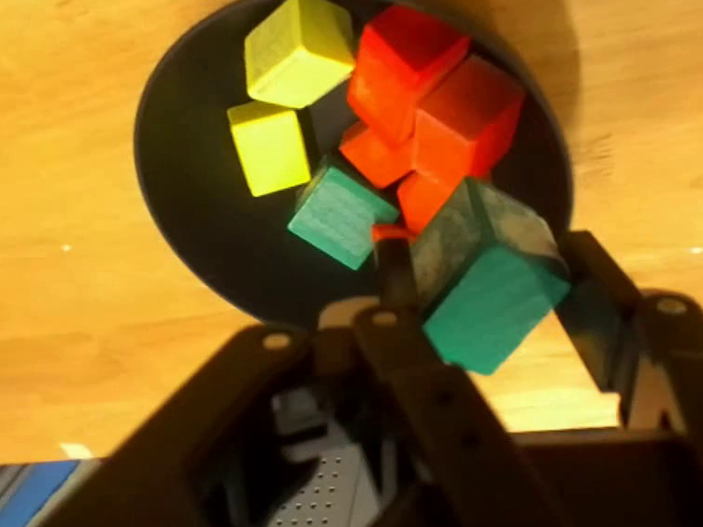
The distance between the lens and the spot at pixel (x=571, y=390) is 38 centimetres.
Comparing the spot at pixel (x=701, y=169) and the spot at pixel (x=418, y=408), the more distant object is the spot at pixel (x=701, y=169).
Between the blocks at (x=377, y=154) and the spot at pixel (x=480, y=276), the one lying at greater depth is the blocks at (x=377, y=154).
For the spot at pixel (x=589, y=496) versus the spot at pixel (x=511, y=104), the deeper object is the spot at pixel (x=511, y=104).
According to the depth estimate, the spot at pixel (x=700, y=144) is 27 centimetres from the camera.
